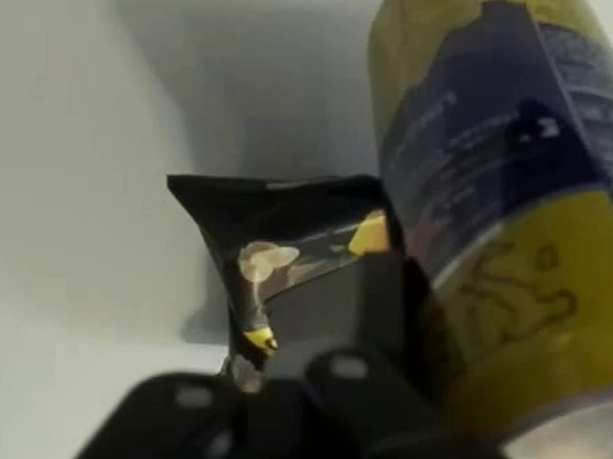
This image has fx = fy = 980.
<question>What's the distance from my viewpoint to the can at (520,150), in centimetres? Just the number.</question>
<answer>15.8</answer>
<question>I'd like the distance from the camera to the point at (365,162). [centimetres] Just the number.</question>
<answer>34.4</answer>
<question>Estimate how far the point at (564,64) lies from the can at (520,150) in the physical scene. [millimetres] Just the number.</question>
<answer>30</answer>
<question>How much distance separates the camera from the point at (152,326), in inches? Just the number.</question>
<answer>16.7</answer>
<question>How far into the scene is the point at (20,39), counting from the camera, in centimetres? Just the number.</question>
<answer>30.0</answer>
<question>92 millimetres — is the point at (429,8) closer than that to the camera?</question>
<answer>no</answer>
